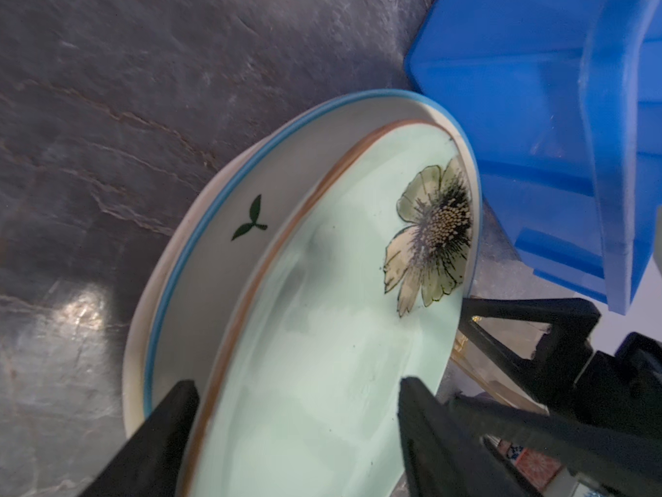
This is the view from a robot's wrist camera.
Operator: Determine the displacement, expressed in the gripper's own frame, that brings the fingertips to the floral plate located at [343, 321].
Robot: Go 2.5 centimeters right, 2.4 centimeters down and 5.4 centimeters forward.
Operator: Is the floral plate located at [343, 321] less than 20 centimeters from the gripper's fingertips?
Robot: Yes
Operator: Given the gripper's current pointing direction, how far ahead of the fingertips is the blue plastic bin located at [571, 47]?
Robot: Looks like 7.1 centimeters.
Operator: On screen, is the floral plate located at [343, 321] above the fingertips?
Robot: Yes.
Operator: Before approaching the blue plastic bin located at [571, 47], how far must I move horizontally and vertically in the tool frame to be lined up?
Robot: Shift 10.4 centimeters right and 8.4 centimeters up.
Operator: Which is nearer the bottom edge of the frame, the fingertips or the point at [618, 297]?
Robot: The fingertips are nearer the bottom of the frame than the point at [618, 297].
